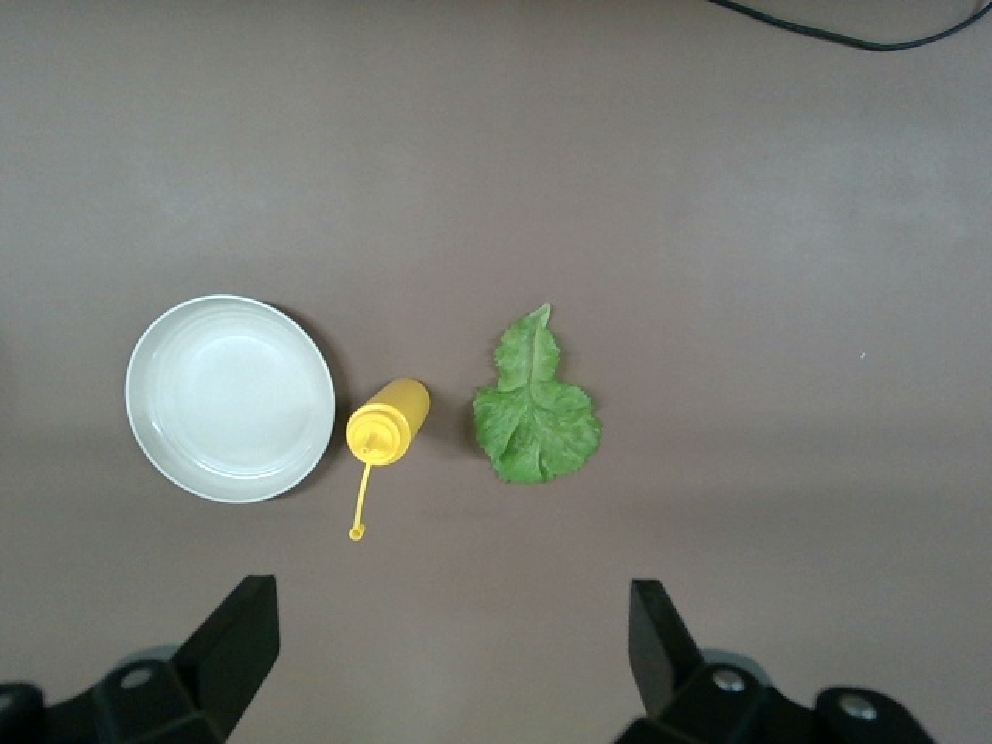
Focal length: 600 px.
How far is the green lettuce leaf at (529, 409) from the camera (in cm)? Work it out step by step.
Actual size ≈ 13.9 cm
Edge pixels: (500, 342), (557, 474)
Size in the image = √((557 − 500)² + (474 − 342)²) = 144 px
Distance from the camera = focal length × actual size ÷ size in the image = 600 × 13.9 ÷ 144 = 57.9 cm
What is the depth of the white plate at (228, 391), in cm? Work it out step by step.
Actual size ≈ 19.7 cm
Edge pixels: (126, 399), (334, 399)
Size in the image = 334 − 126 = 208 px
Distance from the camera = focal length × actual size ÷ size in the image = 600 × 19.7 ÷ 208 = 56.8 cm
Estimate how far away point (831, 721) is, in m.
0.093
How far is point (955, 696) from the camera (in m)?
0.616
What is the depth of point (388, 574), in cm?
60.8
